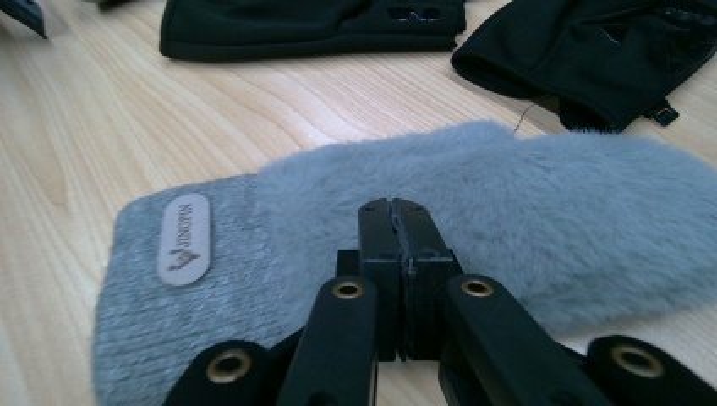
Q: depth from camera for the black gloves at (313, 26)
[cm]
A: 21.3 cm from the camera.
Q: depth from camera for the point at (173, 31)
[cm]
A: 21.9 cm from the camera.
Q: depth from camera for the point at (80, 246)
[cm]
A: 16.8 cm from the camera.
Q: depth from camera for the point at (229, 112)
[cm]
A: 20.3 cm from the camera.
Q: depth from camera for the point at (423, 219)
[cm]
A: 9.3 cm from the camera.
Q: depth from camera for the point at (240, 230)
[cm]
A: 11.5 cm from the camera.
